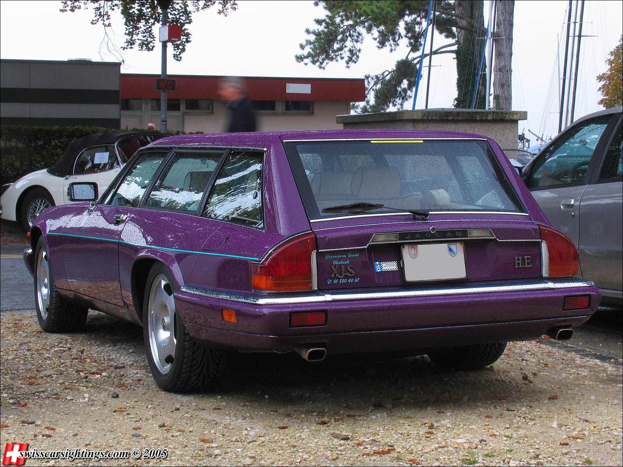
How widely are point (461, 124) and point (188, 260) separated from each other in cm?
916

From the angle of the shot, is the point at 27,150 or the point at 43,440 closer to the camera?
the point at 43,440

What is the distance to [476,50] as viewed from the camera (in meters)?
26.3

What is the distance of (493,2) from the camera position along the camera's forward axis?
2320cm

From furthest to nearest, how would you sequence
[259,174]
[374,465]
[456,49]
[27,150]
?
[456,49], [27,150], [259,174], [374,465]

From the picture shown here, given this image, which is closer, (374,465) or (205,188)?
(374,465)

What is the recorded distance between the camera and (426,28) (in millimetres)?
18484

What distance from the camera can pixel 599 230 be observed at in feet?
21.0

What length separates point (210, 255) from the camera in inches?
162

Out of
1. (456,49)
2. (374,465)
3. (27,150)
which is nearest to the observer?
(374,465)

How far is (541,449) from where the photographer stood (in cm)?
372

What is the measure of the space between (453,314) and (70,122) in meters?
20.8

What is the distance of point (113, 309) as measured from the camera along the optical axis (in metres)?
5.36

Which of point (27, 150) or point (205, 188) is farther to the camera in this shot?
point (27, 150)

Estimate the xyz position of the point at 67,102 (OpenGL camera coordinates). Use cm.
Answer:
(-681, 365, -2262)

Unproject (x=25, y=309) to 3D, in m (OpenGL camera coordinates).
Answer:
(-2.64, -0.70, -7.50)

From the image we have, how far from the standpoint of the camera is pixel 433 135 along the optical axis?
14.8 ft

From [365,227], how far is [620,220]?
3135 mm

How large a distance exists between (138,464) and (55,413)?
0.97 m

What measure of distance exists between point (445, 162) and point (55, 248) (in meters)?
3.15

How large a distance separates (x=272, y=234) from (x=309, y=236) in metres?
0.18

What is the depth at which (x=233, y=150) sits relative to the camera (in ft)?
14.8

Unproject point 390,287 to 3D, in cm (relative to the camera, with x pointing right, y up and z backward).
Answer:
(38, -26, -391)
